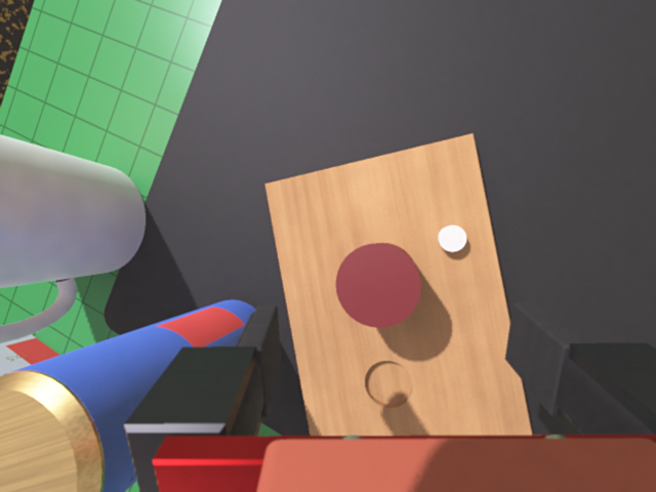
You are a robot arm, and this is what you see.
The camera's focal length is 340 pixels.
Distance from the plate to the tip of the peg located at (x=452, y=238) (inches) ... 0.3
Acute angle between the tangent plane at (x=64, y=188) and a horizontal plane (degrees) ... 88
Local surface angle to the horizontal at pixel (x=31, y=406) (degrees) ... 0
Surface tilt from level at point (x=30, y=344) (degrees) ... 90
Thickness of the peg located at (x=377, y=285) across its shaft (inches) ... 1.5
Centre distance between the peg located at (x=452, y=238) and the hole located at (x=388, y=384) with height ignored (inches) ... 3.6
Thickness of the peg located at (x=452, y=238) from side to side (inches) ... 0.6
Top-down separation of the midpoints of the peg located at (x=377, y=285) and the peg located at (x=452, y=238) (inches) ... 1.7
